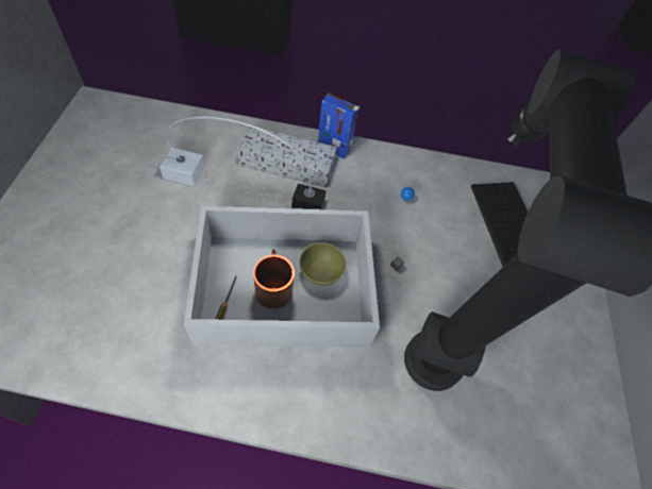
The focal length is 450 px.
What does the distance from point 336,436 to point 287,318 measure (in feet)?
0.91

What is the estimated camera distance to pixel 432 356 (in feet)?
2.92

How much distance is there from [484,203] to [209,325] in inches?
32.52

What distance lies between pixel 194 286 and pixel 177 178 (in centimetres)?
40.8

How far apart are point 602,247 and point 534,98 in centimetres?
39.6

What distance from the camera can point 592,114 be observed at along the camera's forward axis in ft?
1.97

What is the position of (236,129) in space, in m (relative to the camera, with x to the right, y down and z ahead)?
(-0.277, -0.353, 1.360)

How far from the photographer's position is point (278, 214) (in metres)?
1.07

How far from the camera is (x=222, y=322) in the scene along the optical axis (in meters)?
0.90

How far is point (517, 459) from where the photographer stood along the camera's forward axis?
36.89 inches

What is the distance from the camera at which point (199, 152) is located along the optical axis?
4.250 ft

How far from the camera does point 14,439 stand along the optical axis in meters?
1.44

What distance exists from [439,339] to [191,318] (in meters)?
0.50

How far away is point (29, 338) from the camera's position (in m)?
0.96

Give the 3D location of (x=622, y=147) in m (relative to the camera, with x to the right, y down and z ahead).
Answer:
(0.786, -0.259, 1.232)

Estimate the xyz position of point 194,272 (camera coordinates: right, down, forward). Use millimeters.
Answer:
(-287, 61, 954)

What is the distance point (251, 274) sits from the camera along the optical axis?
1.10 metres

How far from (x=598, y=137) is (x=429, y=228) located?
67.7 centimetres
